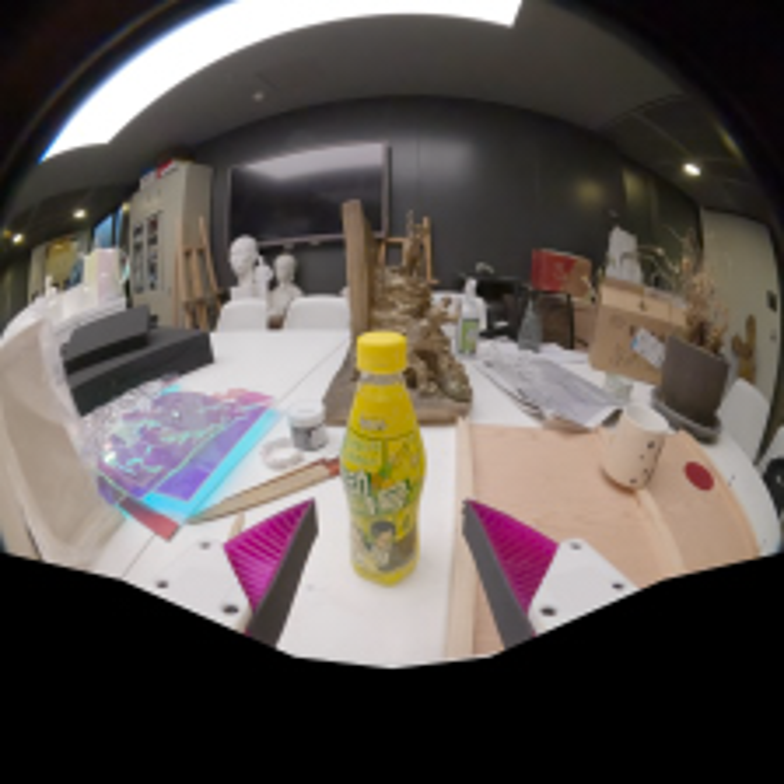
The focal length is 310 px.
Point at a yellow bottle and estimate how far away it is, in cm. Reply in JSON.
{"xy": [383, 456], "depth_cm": 19.3}
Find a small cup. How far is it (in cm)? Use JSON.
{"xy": [631, 449], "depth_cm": 31.0}
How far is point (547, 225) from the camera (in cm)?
207.0
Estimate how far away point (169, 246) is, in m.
2.019
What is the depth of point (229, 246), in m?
2.324
